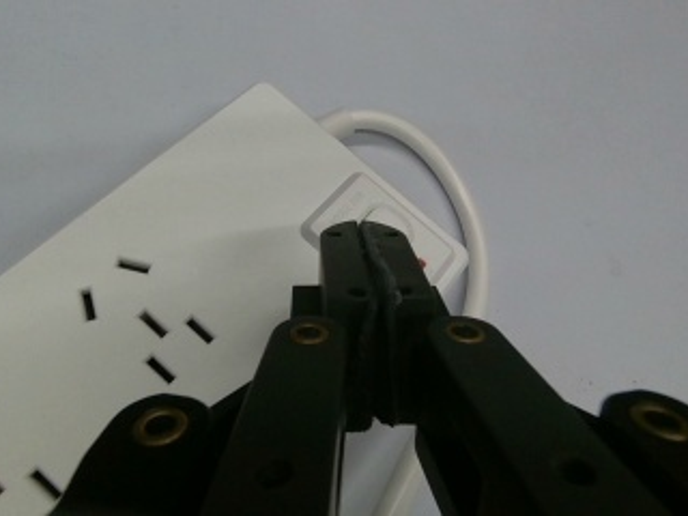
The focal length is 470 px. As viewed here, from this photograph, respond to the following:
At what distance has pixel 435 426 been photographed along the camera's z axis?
0.245 feet

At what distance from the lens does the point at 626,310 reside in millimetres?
181

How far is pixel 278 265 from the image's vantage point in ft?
0.407

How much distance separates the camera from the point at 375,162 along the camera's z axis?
0.176 metres

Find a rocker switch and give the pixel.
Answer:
[377, 213]

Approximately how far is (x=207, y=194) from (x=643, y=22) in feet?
0.864

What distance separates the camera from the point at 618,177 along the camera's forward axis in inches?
8.15

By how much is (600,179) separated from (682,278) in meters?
0.051

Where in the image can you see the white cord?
(463, 201)

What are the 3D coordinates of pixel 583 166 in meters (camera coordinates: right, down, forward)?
(0.103, -0.039, 0.204)

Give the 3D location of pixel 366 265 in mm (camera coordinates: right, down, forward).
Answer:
(4, 2, 94)

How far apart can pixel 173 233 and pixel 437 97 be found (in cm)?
12.9

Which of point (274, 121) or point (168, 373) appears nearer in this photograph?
point (168, 373)

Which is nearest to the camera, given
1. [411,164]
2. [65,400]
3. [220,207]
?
[65,400]

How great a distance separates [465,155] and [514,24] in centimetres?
8.9

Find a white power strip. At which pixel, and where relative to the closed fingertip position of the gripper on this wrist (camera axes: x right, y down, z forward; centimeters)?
(119, 323), offset (-5.9, 1.4, -0.3)

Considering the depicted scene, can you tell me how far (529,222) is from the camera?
185 mm

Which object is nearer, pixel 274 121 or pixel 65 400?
pixel 65 400

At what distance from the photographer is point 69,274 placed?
11.0 cm

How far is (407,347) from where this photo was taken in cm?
8.1
